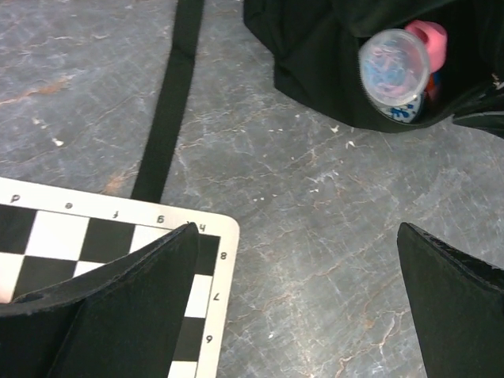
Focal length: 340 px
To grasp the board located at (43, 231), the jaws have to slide left.
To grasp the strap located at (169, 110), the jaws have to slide left.
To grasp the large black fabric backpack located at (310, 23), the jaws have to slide right.
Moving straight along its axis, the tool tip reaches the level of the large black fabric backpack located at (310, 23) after 27.3 centimeters.
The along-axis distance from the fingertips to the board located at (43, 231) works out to 6.9 centimeters.
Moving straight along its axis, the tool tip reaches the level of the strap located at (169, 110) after 18.7 centimeters.
